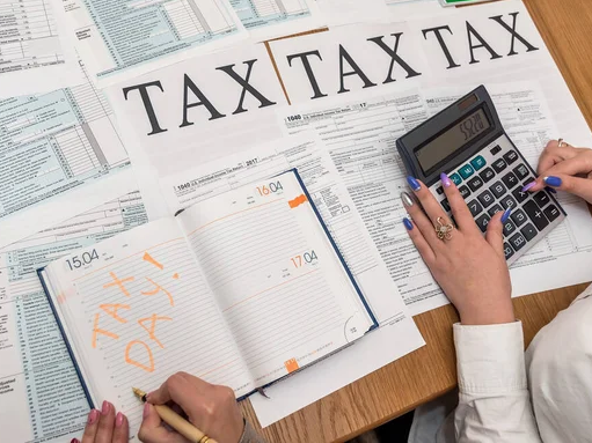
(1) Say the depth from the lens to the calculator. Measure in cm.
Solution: about 82.6 cm
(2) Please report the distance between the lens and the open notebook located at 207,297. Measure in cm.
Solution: about 71.5 cm
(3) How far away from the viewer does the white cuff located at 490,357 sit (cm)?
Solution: about 74.9 cm
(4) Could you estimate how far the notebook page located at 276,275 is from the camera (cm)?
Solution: about 72.8 cm
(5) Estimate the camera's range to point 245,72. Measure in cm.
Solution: about 82.8 cm
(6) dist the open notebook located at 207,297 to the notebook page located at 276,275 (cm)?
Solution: about 6.8 cm
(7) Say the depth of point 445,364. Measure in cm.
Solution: about 76.6 cm
